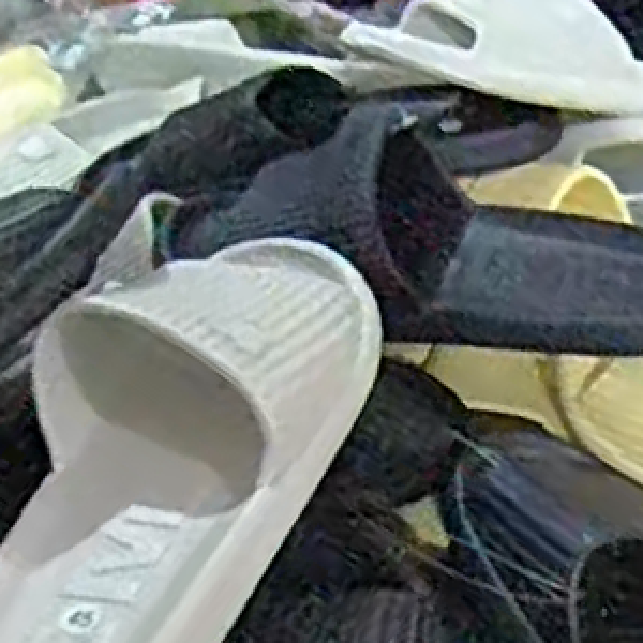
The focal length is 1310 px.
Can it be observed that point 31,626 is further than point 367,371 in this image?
No

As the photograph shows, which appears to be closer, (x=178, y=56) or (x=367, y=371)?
(x=367, y=371)

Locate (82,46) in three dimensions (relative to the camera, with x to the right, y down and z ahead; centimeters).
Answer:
(-23.1, -26.7, 128.9)

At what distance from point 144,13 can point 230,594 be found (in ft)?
3.37

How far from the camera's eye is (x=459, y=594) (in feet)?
1.64

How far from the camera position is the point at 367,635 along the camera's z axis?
47.4cm

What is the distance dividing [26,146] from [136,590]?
1.433 ft

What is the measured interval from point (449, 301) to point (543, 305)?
0.05m

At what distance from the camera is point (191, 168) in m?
0.73

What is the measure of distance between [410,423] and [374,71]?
0.894ft

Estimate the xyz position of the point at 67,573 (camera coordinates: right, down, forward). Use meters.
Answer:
(-0.089, 0.089, 0.471)

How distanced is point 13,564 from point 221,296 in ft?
0.43

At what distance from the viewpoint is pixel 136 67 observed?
1.35m

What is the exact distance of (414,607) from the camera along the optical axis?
489mm

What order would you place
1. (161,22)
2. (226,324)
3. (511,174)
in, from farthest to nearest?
(161,22), (511,174), (226,324)

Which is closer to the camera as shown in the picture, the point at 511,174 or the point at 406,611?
the point at 406,611

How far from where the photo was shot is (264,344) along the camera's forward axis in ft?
1.65

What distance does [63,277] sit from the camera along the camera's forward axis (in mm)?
528

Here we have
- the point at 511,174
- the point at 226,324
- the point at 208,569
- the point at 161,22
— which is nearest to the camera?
the point at 208,569

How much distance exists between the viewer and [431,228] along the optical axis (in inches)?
25.61

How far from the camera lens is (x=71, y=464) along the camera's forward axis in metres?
0.50

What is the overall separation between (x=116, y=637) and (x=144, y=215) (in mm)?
303

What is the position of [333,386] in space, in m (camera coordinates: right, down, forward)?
(0.005, 0.025, 0.509)
